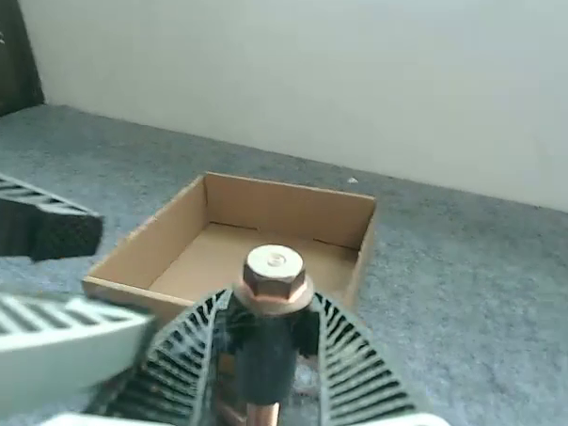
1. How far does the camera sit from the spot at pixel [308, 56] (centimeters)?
45.6 centimeters, roughly.
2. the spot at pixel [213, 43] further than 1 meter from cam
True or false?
False.
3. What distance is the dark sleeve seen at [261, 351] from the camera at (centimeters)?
Depth: 10.9 centimeters.
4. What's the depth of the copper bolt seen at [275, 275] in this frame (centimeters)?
I'd say 10.2 centimeters.
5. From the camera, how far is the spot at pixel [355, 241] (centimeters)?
Roughly 34.5 centimeters from the viewpoint.
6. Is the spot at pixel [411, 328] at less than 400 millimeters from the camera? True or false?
True.
